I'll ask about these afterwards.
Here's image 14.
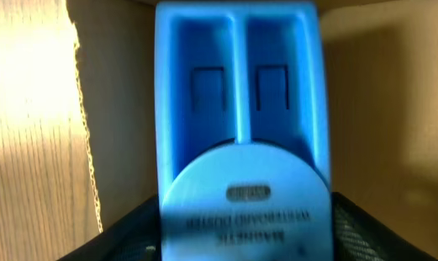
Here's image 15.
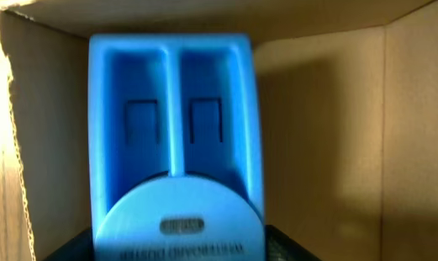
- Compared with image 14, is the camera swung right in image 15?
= yes
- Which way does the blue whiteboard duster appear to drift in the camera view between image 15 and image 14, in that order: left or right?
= right
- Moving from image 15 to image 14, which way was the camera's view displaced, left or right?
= left
